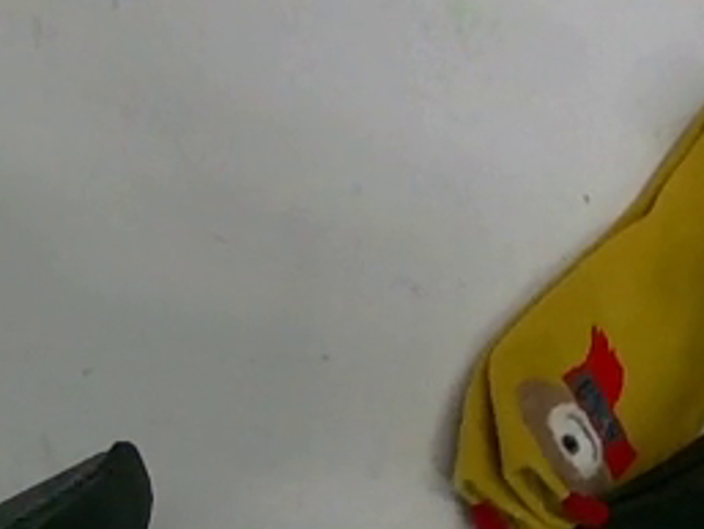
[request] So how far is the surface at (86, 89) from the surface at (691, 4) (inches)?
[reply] 8.9
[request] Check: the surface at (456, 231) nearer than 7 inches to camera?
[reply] Nope.
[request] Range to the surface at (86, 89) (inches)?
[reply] 10.7
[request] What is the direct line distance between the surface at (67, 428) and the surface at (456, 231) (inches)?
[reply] 5.0
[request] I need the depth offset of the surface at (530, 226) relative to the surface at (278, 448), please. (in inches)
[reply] 2.0
